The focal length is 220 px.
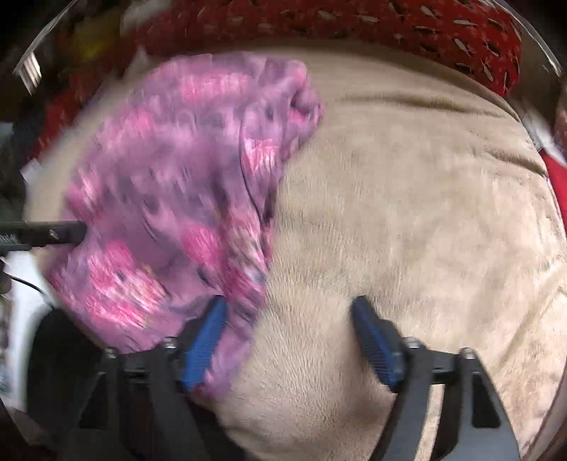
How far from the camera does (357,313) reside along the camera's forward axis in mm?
91

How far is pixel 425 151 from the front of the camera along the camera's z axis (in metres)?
0.134

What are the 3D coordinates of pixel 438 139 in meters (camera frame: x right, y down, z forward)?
(0.130, -0.087, 0.138)

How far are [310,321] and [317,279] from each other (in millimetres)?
20

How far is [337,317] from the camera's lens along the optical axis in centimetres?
9.6

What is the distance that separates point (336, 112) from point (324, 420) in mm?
208

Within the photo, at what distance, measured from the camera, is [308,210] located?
11.9 cm

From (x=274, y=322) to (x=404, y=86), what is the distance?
26.7cm

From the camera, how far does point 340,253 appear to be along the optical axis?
0.353 feet

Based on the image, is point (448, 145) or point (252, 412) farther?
point (448, 145)

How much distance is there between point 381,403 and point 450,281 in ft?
0.246

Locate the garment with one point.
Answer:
[170,198]

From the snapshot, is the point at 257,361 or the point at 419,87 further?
the point at 419,87

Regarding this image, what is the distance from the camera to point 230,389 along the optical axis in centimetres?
8.8

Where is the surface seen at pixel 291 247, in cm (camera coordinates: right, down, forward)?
(0.2, 0.4, 11.1)

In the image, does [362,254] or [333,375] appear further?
[362,254]

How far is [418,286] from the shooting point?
0.098 metres

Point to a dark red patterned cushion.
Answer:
[389,28]

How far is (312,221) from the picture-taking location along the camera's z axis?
0.116m
